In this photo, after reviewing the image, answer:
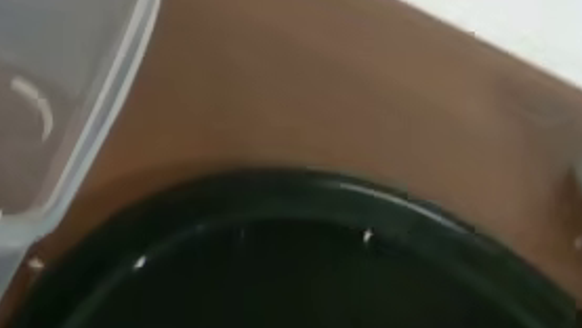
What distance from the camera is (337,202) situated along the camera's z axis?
37.0cm

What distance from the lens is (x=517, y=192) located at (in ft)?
1.630

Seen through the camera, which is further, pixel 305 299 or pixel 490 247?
pixel 490 247

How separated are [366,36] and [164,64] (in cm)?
20.5

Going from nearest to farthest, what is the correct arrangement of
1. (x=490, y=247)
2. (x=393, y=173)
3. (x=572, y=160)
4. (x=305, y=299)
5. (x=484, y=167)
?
(x=305, y=299), (x=490, y=247), (x=393, y=173), (x=484, y=167), (x=572, y=160)

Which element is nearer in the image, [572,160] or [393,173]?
[393,173]

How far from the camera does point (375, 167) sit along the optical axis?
43.8 centimetres

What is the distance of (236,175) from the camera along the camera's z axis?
13.33 inches

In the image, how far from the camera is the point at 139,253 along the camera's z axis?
29.6cm

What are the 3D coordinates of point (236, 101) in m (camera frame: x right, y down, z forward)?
(-0.034, -0.038, 0.416)

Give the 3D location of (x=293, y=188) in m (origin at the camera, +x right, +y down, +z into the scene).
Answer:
(0.000, 0.012, 0.356)

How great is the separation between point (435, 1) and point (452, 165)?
8.57 inches

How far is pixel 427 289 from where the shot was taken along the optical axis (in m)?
0.377

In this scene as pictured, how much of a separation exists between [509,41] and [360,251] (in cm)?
37.3

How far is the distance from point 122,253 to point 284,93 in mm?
191

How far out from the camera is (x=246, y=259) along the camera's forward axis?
0.331 metres

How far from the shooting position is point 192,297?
301 mm

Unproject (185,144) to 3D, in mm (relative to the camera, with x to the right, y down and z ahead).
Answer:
(-58, -11, 370)

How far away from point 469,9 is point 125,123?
398 millimetres

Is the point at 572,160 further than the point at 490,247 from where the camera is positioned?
Yes

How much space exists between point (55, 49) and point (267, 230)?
0.461ft

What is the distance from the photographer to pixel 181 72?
0.410 meters

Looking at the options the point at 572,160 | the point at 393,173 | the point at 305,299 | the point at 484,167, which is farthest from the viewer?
the point at 572,160
